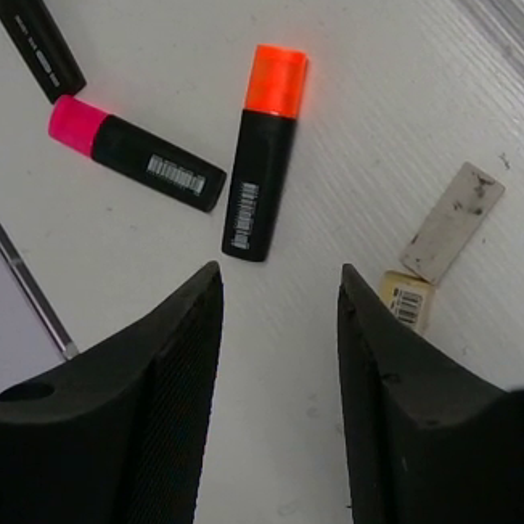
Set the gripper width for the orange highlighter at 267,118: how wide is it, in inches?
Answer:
approx. 1.0 in
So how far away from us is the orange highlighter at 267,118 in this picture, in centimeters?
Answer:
approx. 30.3 cm
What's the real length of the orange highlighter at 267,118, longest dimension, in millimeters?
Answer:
approx. 103 mm
